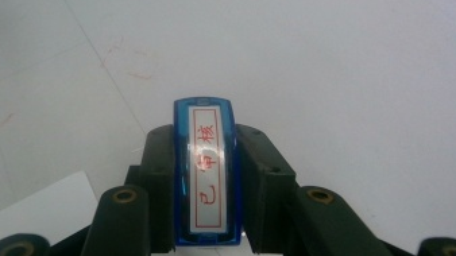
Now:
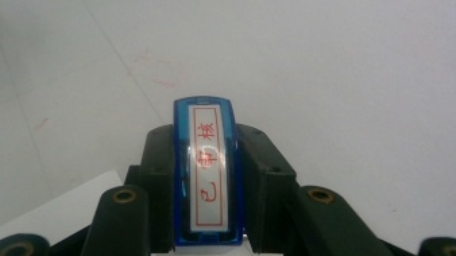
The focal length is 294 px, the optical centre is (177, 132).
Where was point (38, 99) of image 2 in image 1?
[3, 91]
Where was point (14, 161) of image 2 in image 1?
out of view
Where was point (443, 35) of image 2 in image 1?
[433, 29]
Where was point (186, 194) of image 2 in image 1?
moved
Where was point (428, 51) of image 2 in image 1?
[417, 46]
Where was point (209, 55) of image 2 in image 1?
[189, 46]
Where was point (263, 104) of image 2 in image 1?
[243, 100]
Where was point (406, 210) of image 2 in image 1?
[386, 217]
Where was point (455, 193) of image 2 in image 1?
[436, 198]
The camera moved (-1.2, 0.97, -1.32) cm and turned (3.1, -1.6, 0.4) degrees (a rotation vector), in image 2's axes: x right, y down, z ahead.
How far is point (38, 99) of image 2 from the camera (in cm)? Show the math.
Match in image 1: (3, 91)
Lens distortion: small
Corrected for the turn = (3, 91) rotated by (-3.1, 1.6, -0.4) degrees = (15, 109)
Disparity in x = 15 - 38 = -23 px
Pixels from centre = 15 - 177 = -162 px
Depth = (focal length * move right - pixels from centre * move ahead) / disparity = (294 * (-1.2) - (-162) * (-1.32)) / (-23) = (-352.8 - 213.84) / (-23) = -566.64 / (-23) = 24.6 cm
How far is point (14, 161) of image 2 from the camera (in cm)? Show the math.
Match in image 1: out of view, so can't triangulate
Depth by eye ~ 21.4 cm
